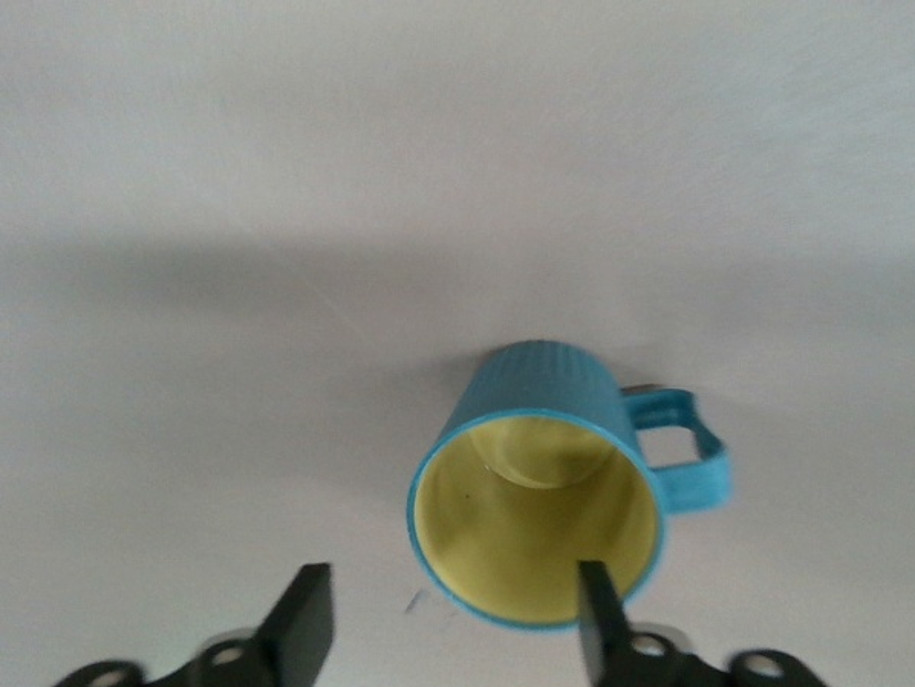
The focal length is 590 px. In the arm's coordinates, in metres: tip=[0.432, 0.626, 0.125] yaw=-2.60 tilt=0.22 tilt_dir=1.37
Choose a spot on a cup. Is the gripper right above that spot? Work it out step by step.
Cup: pixel (536, 482)
Going straight down, the gripper lands at: (504, 432)
Error right in the image: about 0.015 m
Error up in the image: about -0.024 m
Image right, in the arm's axes = (cos(yaw), sin(yaw)) = (cos(-2.60), sin(-2.60)) = (-0.857, -0.516)
Image up, in the arm's axes = (-sin(yaw), cos(yaw)) = (0.516, -0.857)
Move = error right * image right + error up * image up = 0.015 * (-0.857, -0.516) + (-0.024) * (0.516, -0.857) = (-0.025, 0.013) m
New position = tip + move = (0.432, 0.626) + (-0.025, 0.013) = (0.407, 0.639) m
Distance to move = sqrt((-0.025)^2 + 0.013^2) = 0.028 m
Lined up (within 0.02 m)? 0.028 >= 0.02, so no
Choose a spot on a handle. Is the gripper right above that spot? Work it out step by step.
Handle: pixel (695, 485)
Going straight down, the gripper lands at: (504, 432)
Error right in the image: about 0.077 m
Error up in the image: about -0.001 m
Image right, in the arm's axes = (cos(yaw), sin(yaw)) = (cos(-2.60), sin(-2.60)) = (-0.857, -0.516)
Image up, in the arm's axes = (-sin(yaw), cos(yaw)) = (0.516, -0.857)
Move = error right * image right + error up * image up = 0.077 * (-0.857, -0.516) + (-0.001) * (0.516, -0.857) = (-0.067, -0.039) m
New position = tip + move = (0.432, 0.626) + (-0.067, -0.039) = (0.365, 0.587) m
Distance to move = sqrt((-0.067)^2 + (-0.039)^2) = 0.078 m
Lined up (within 0.02 m)? 0.078 >= 0.02, so no
